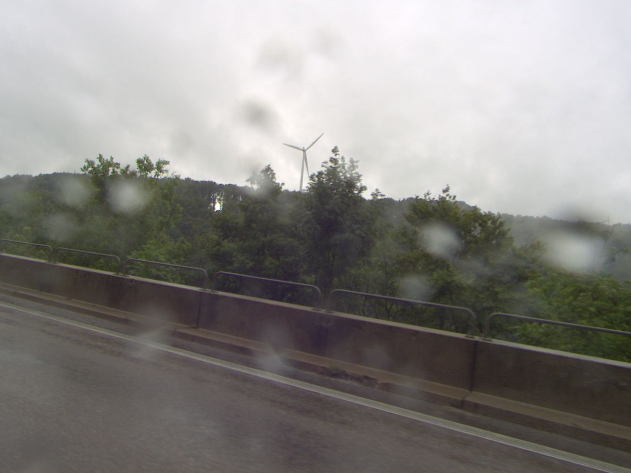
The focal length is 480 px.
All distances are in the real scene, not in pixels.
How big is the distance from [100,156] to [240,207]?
24.3 ft

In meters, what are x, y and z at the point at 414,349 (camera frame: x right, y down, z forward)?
(1.47, 1.63, 7.20)

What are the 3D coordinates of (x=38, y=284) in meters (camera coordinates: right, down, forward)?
(-6.81, 1.13, 11.15)

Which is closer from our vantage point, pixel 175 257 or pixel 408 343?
pixel 408 343

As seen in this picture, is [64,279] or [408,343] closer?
[408,343]

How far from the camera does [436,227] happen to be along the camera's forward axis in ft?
55.9

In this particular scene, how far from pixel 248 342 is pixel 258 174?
30.6 ft

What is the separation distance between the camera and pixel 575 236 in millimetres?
19604

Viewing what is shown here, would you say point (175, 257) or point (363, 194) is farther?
point (175, 257)

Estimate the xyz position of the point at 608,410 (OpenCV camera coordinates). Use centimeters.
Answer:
(359, 207, 609)

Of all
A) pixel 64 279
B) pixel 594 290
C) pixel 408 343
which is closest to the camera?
pixel 408 343

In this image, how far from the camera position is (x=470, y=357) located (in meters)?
6.86

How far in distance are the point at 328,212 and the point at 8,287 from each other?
8339mm

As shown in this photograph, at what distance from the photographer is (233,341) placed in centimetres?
825

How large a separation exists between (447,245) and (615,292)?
7.34m

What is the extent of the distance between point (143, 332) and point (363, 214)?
744 centimetres

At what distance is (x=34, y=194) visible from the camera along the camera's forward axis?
2371cm

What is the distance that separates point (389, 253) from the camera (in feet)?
54.9

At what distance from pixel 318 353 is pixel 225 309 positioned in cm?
203

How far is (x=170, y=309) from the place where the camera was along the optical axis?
933 centimetres

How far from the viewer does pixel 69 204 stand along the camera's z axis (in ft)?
72.1

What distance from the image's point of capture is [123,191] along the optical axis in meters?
20.0

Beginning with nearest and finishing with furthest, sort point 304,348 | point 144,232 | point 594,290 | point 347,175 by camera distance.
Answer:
point 304,348 → point 594,290 → point 347,175 → point 144,232
